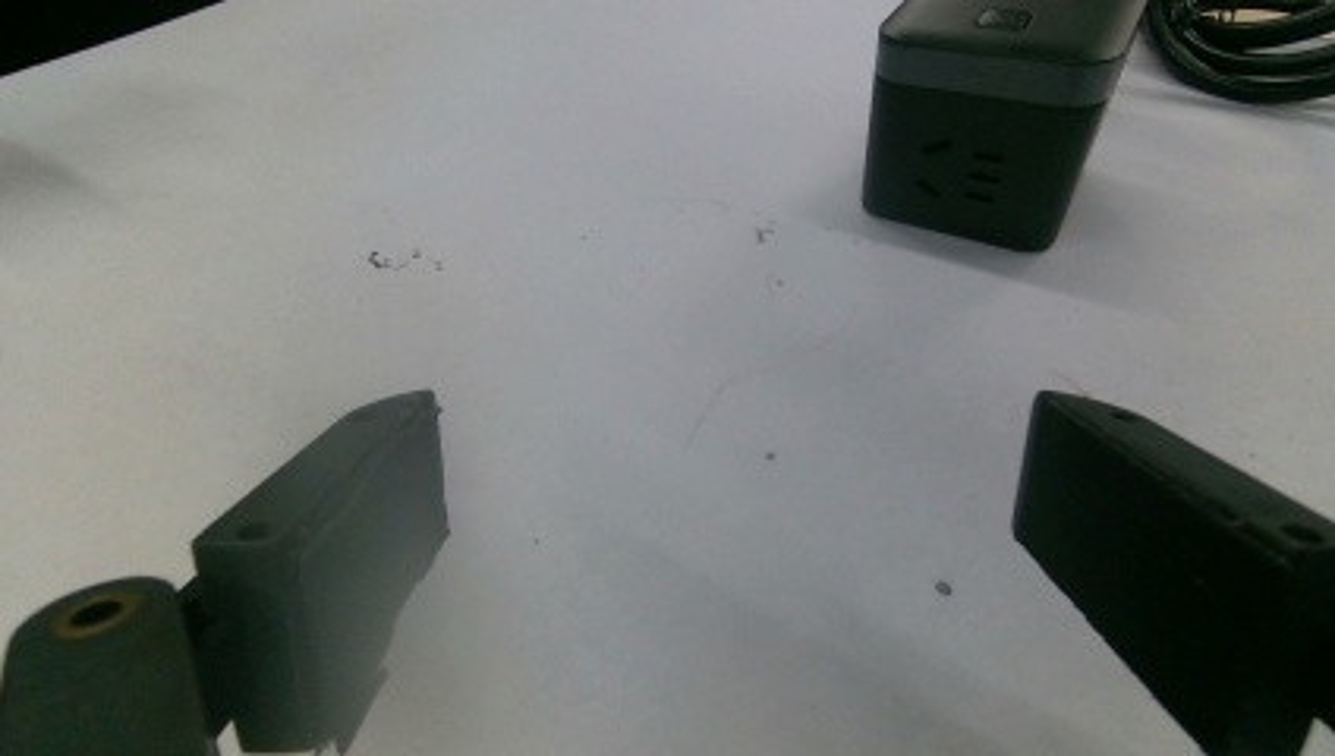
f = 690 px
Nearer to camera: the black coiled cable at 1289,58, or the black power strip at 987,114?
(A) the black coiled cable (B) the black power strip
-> B
